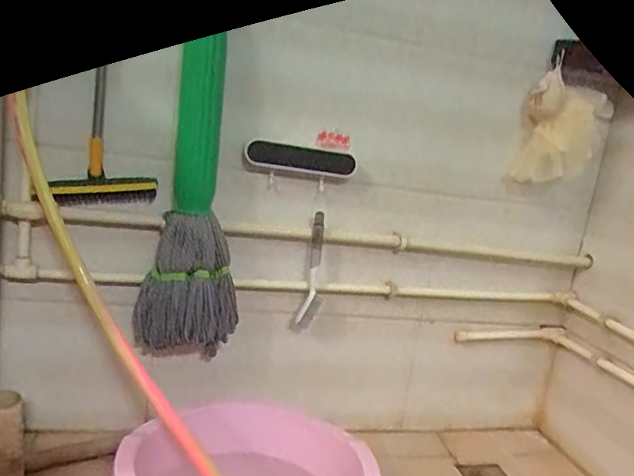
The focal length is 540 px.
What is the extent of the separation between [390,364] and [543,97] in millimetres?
695

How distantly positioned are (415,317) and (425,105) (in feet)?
1.587

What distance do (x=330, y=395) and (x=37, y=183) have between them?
77.8 cm

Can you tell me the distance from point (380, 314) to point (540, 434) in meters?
0.572

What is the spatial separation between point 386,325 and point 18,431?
0.758 m

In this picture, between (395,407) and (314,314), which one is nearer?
(314,314)

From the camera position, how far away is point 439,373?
1338mm

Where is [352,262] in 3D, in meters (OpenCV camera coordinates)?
(0.075, 0.052, 1.154)

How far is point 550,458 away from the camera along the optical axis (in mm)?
1324

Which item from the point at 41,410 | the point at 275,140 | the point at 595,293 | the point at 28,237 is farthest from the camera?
the point at 595,293

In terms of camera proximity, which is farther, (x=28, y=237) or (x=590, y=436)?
(x=590, y=436)

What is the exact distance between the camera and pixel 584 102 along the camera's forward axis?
1.159 m

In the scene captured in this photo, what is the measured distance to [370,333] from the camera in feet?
4.091

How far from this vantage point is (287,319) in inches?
45.91

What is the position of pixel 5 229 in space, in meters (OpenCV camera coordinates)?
(-0.539, -0.015, 0.935)

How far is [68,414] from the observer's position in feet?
3.986

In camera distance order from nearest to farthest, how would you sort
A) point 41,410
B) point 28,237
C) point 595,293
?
1. point 28,237
2. point 41,410
3. point 595,293

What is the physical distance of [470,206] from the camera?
121.7 cm

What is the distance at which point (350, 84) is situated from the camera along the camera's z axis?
1.107 m

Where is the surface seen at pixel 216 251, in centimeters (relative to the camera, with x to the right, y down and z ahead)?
(-18.5, 2.5, 99.3)

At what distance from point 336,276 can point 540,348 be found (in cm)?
60.5

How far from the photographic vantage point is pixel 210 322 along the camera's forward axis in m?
1.033

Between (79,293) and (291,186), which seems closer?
(79,293)
